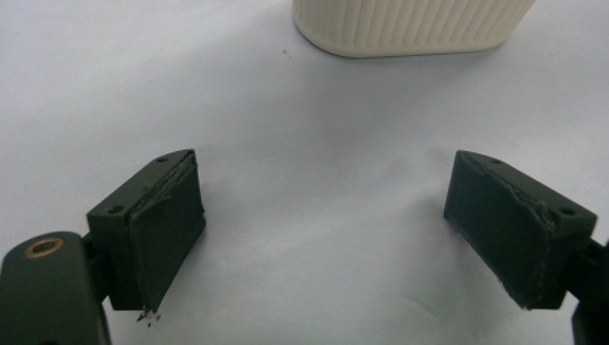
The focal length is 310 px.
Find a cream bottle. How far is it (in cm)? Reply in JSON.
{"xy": [410, 25], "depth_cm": 11.9}
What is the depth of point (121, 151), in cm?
11.2
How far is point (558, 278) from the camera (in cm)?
6.3
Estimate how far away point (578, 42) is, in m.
0.136
